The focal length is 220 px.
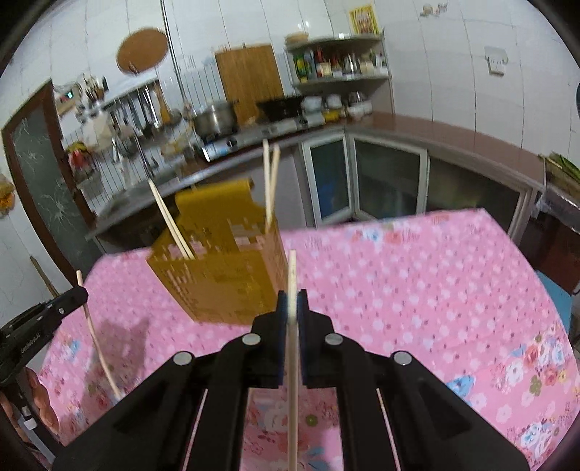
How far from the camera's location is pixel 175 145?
4.072ft

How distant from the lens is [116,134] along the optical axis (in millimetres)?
850

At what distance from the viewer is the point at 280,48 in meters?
1.249

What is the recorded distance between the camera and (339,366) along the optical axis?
6.8 cm

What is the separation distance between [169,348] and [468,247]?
20.16 inches

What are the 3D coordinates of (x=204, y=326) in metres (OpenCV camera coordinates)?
(-0.125, 0.129, 0.291)

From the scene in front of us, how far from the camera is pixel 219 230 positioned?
0.931 ft

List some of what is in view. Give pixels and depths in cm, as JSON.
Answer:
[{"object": "holder", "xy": [224, 267], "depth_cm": 21.5}]

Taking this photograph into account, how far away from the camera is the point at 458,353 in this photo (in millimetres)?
181

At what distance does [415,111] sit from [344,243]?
4.810 ft

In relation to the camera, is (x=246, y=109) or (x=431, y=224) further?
(x=246, y=109)

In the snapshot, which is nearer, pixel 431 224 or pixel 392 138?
pixel 431 224

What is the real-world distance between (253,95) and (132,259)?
138.8 cm

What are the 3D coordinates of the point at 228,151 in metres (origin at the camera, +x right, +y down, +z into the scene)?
(-0.305, -0.420, 1.005)

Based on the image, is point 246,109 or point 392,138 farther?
point 246,109

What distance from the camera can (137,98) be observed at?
0.945 meters

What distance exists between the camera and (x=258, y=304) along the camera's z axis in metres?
0.248

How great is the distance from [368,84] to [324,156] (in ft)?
2.890
